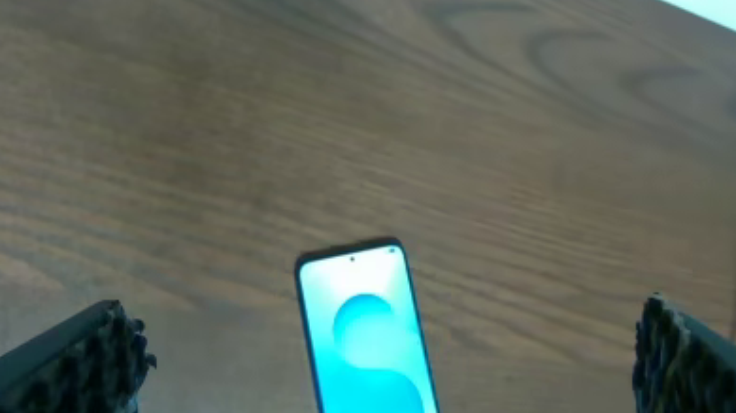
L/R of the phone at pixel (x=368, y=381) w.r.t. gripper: left
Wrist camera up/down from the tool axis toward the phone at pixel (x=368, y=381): down
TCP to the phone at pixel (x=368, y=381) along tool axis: 19.9 centimetres
